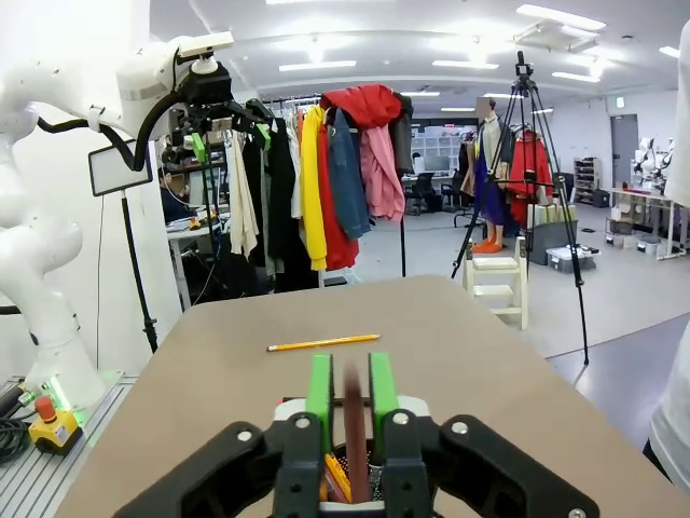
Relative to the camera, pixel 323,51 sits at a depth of 438 cm.
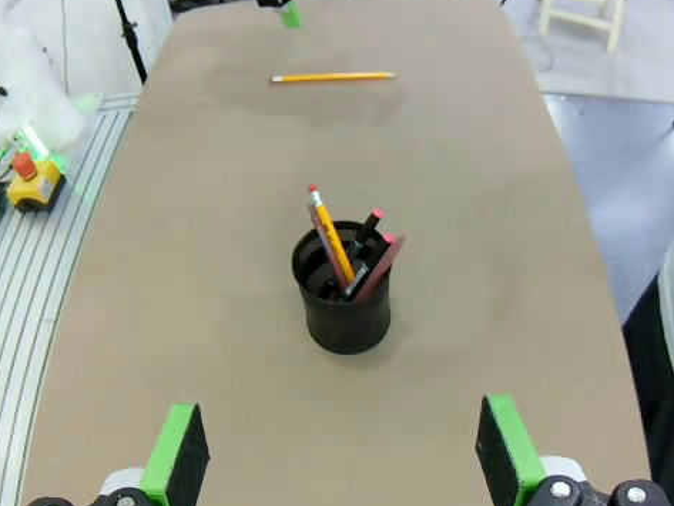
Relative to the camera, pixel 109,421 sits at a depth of 45 cm.
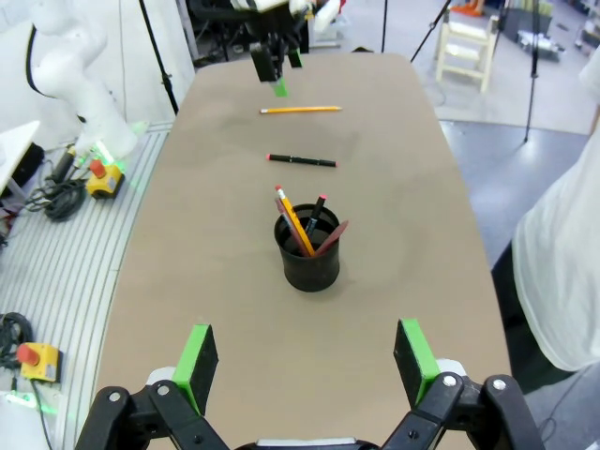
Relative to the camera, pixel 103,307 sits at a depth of 64 cm.
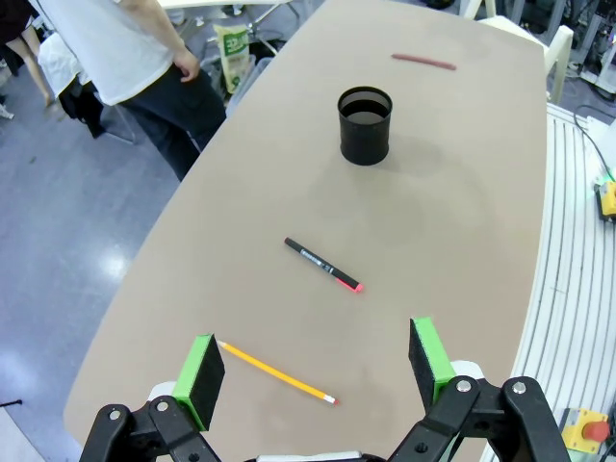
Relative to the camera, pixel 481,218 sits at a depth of 50 cm.
